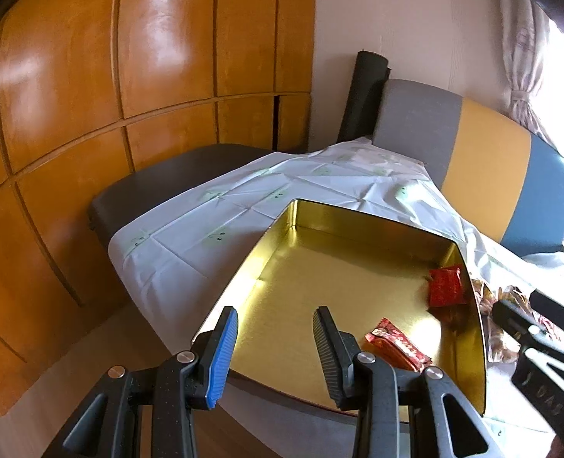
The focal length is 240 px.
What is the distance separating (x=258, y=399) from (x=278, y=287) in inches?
5.50

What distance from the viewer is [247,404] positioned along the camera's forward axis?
18.3 centimetres

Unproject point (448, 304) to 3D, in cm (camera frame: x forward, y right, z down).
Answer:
(23.9, 21.5, 9.1)

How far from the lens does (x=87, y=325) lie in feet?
2.016

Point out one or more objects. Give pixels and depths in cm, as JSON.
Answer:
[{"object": "red packet", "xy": [445, 285], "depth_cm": 25.0}, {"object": "gold tin tray", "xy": [311, 280], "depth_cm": 29.9}, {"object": "dark low table", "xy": [157, 180], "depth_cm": 55.9}, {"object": "white cloth", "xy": [241, 210], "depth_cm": 43.4}, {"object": "long red candy wrapper", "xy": [398, 347], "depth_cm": 19.4}]

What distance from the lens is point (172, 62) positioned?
22.97 inches

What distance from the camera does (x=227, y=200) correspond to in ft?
1.524

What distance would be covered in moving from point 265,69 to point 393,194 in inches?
34.54

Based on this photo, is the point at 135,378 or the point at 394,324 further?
the point at 394,324

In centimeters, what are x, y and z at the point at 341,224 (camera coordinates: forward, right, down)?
(36.4, 9.3, -0.8)

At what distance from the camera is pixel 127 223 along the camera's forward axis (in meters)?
0.397

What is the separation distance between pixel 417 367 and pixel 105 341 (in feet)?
3.268

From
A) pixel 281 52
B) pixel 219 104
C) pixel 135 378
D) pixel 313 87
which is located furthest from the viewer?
pixel 313 87

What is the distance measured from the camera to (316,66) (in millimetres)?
1225

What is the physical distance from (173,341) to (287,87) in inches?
50.51

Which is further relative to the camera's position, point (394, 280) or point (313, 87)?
point (313, 87)

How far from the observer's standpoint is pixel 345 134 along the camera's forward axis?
1148 mm

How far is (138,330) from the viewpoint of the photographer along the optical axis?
72.6 cm
